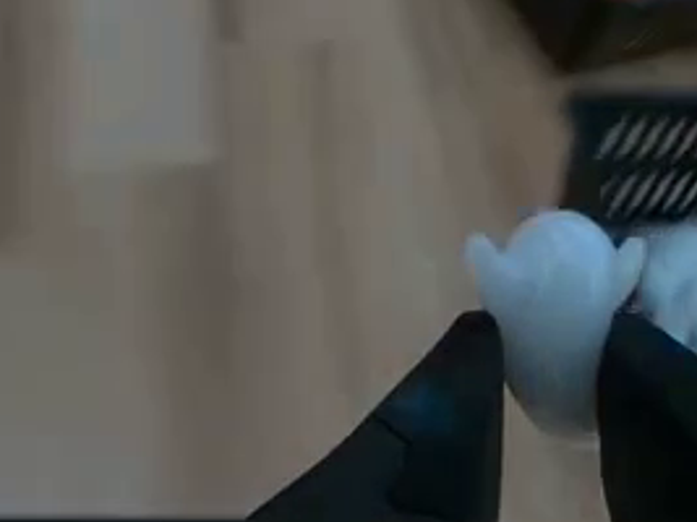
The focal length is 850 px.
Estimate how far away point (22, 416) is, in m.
0.196
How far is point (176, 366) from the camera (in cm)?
21.3
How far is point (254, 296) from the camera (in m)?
0.230
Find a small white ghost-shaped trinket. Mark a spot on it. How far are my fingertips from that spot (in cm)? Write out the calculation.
Where the fingertips would meet: at (546, 341), depth ≈ 10.9 cm
Small white ghost-shaped trinket: at (557, 306), depth ≈ 10.9 cm
Forward = object depth - fingertip depth = 10.9 - 10.9 = 0.0 cm
Right of the fingertips ≈ 0.1 cm
Down from the fingertips ≈ -0.4 cm
Distance = sqrt(forward^2 + right^2 + down^2) = sqrt(0.0^2 + 0.1^2 + (-0.4)^2) = 0.4 cm
